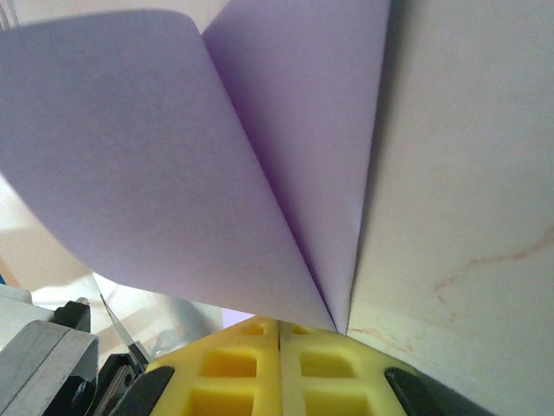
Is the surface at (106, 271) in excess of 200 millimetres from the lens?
No.
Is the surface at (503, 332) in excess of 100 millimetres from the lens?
No.
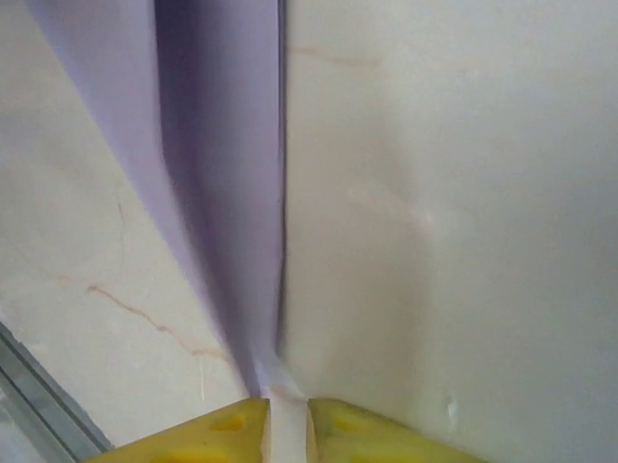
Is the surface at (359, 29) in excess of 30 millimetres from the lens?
Yes.
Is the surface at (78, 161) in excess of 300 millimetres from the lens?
No.
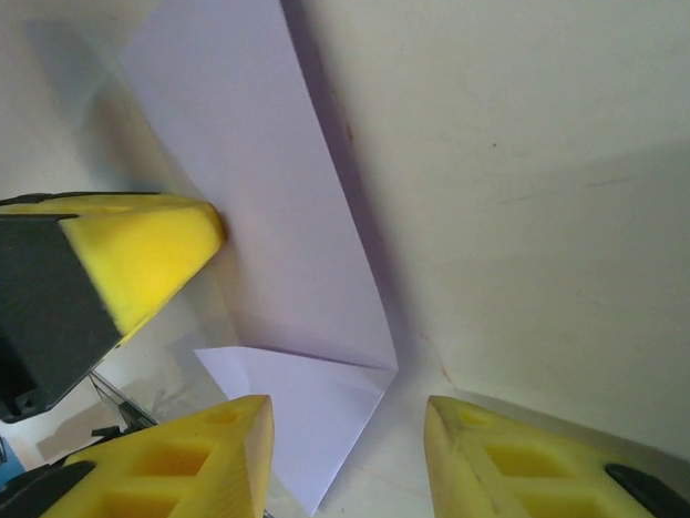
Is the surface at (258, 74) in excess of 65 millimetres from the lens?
Yes.
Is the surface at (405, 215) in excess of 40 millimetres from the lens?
Yes.
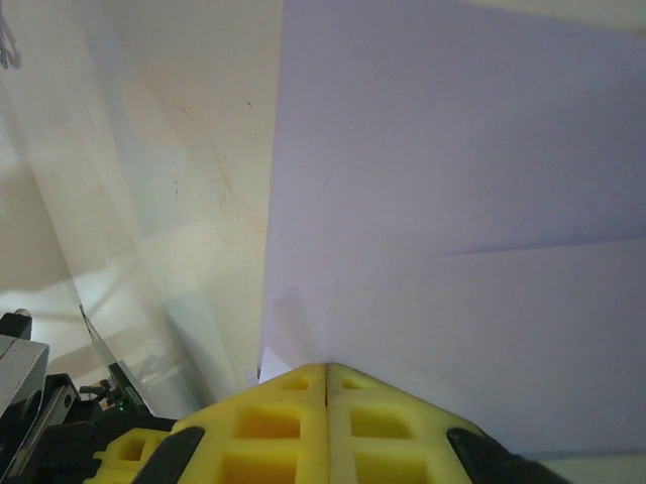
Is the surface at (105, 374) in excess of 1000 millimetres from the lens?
No.
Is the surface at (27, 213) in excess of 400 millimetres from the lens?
Yes.
